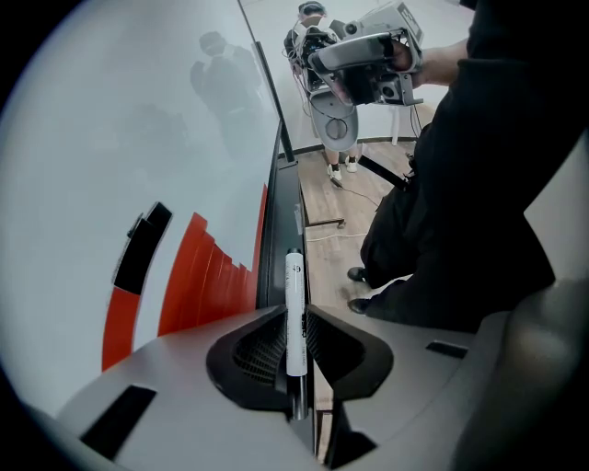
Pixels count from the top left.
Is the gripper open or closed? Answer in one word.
Closed

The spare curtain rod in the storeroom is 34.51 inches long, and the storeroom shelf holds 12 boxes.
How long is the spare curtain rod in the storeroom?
34.51 inches

distance from camera to the surface at <265, 235>? [centimetres] Number only.
16.2

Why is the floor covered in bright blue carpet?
It's light brown wood-look flooring.

whats closer to the camera the surface at <277, 309> or the surface at <336, 327>
surface at <336, 327>

Check whether the distance from the camera to the whiteboard marker at pixel <295, 303> exceeds 6 cm. Yes or no?
Yes

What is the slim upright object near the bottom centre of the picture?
It is a marker pen with a white barrel.

